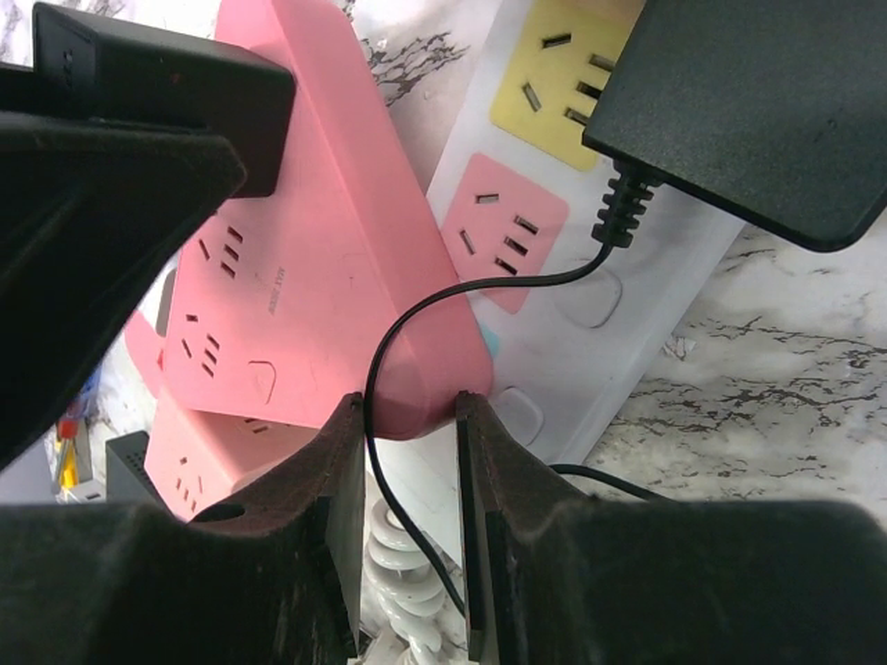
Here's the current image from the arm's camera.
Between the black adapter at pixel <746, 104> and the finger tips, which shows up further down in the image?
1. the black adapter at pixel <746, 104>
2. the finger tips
2. the finger tips

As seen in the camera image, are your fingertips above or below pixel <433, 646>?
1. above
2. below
1. above

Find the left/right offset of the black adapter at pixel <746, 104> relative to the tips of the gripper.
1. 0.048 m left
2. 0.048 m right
2. 0.048 m right

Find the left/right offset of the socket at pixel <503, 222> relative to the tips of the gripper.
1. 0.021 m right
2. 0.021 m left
1. 0.021 m right

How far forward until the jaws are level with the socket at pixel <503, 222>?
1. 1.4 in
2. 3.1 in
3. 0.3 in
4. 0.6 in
1. 1.4 in

